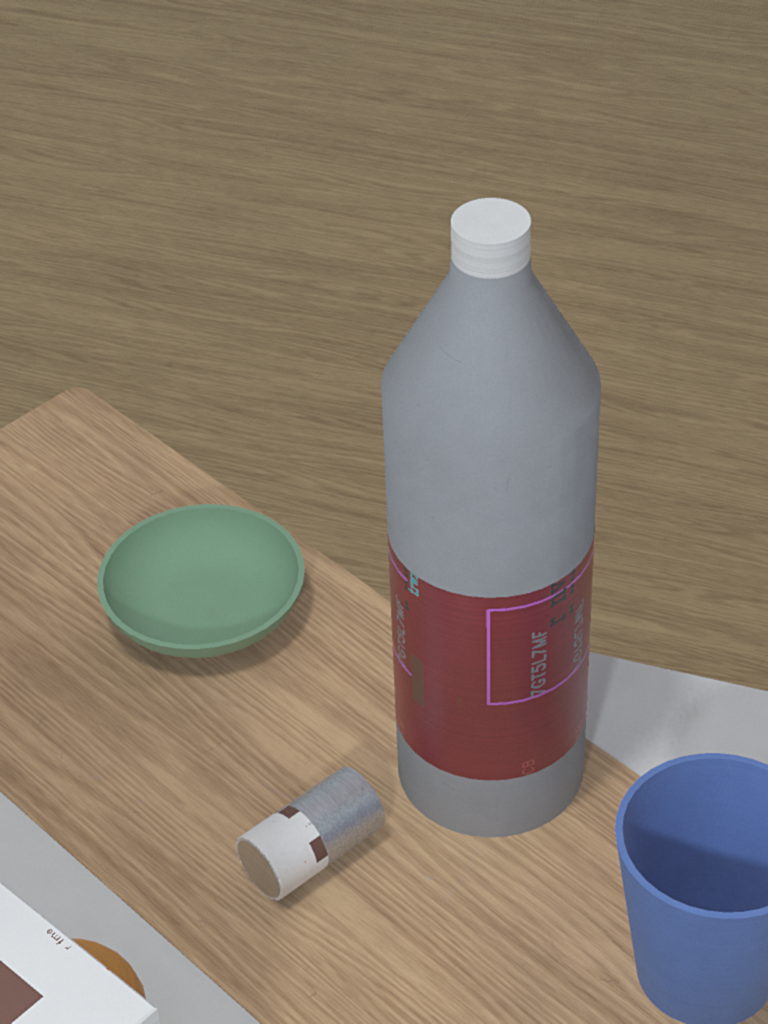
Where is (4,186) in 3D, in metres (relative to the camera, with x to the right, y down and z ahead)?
(-0.477, -0.409, 2.726)

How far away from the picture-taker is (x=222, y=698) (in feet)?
3.488

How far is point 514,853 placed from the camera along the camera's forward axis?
0.987 m

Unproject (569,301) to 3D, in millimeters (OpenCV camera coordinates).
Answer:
(215, -244, 2513)

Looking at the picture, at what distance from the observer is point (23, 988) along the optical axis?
696 mm

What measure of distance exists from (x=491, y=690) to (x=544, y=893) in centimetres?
10.7

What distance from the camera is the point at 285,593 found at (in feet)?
3.602

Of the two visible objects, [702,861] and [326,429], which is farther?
[326,429]

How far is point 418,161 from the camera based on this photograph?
2.737m

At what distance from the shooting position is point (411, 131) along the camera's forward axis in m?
2.788

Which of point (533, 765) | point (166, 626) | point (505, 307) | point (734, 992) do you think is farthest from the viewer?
point (166, 626)

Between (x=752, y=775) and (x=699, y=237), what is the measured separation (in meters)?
1.764

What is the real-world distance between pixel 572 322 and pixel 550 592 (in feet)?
5.293

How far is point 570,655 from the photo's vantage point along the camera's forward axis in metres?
0.934

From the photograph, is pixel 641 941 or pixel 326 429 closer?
pixel 641 941

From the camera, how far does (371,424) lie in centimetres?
236.3

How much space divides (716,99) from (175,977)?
208.3 cm
